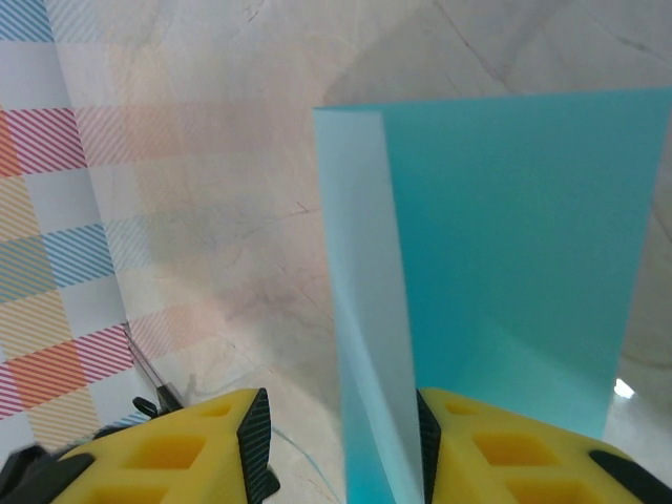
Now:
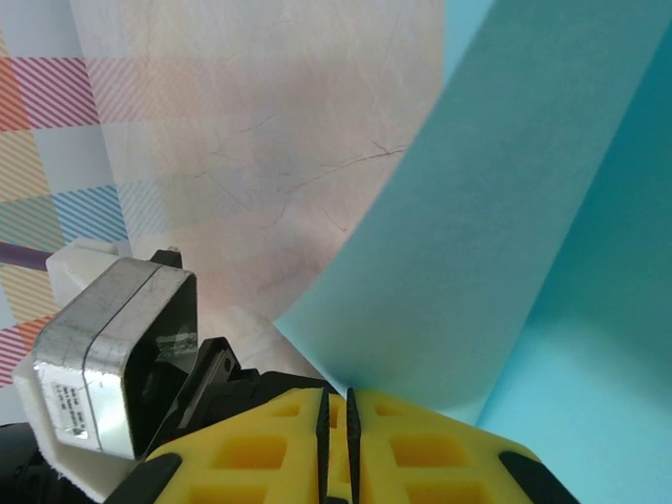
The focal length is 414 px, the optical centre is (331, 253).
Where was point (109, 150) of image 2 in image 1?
[96, 192]
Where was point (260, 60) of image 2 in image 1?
[215, 131]
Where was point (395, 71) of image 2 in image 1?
[305, 152]
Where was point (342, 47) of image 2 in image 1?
[271, 130]
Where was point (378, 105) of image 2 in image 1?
[297, 175]
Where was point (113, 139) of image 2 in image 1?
[100, 182]
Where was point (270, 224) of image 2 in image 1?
[231, 263]
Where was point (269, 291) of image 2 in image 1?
[234, 320]
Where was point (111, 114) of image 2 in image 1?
[98, 159]
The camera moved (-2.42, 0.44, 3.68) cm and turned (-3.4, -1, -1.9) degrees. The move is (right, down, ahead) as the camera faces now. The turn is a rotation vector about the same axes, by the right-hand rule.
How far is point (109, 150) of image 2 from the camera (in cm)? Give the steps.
Same point in image 1: (96, 192)
Lens distortion: small
With the camera's turn undone = (96, 192) rotated by (3.4, 1, 1.9) degrees = (105, 160)
Disparity in y = 160 - 150 = 10 px
Pixels from centre = 160 - 253 = -93 px
Depth = (focal length * move down - pixels from centre * move ahead) / disparity = (414 * 0.44 - (-93) * 3.68) / 10 = (182.16 - (-342.24)) / 10 = 524.4 / 10 = 52.4 cm
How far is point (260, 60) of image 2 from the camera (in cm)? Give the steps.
Same point in image 1: (215, 131)
Lens distortion: small
With the camera's turn undone = (215, 131) rotated by (3.4, 1, 1.9) degrees = (225, 101)
Disparity in y = 101 - 60 = 41 px
Pixels from centre = 101 - 253 = -152 px
Depth = (focal length * move down - pixels from centre * move ahead) / disparity = (414 * 0.44 - (-152) * 3.68) / 41 = (182.16 - (-559.36)) / 41 = 741.52 / 41 = 18.1 cm
